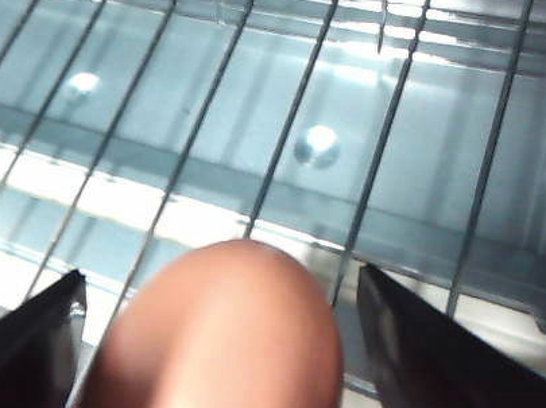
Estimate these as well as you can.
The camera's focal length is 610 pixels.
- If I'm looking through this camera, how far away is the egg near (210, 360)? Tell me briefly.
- Somewhere near 0.094 meters.
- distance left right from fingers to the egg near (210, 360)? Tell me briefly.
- Close to 0.003 meters to the left.
